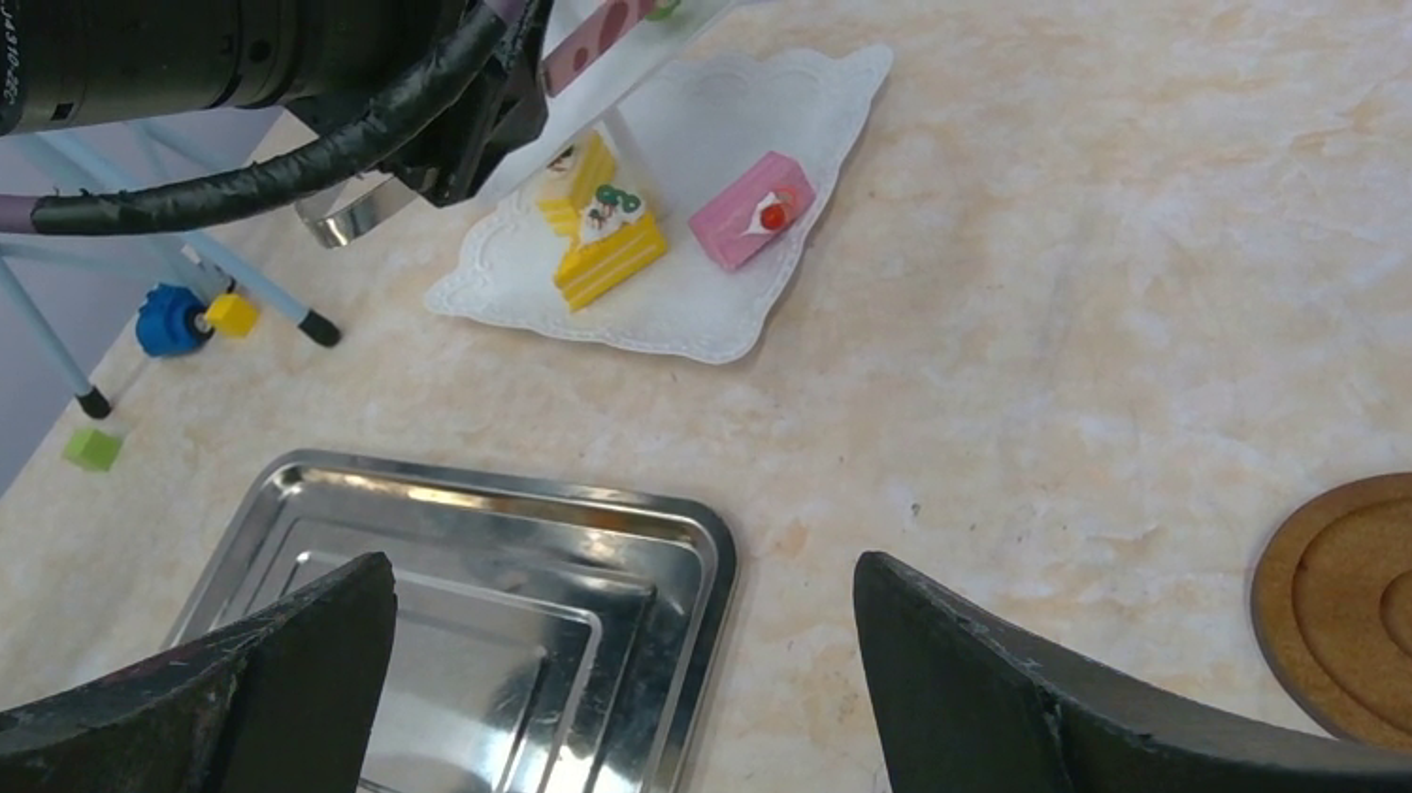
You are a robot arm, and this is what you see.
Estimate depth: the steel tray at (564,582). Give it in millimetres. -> 418
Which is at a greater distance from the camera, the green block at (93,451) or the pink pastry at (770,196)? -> green block
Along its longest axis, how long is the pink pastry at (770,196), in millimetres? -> 69
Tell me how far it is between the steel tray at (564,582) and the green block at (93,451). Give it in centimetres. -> 45.9
